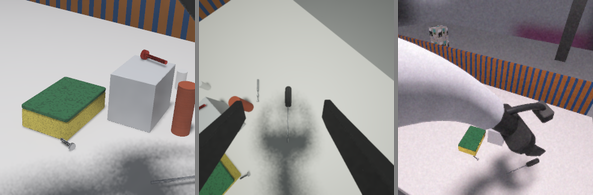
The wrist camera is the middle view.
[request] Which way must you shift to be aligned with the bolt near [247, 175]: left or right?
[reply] Left.
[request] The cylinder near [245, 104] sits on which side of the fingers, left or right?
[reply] Left.
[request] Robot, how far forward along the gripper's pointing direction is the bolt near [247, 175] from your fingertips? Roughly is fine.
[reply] Approximately 5 centimetres.
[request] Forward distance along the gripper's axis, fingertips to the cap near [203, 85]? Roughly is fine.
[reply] Approximately 19 centimetres.
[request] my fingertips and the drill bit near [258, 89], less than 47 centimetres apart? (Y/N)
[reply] Y.
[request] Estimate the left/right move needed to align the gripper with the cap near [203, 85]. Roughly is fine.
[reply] Left by 23 centimetres.
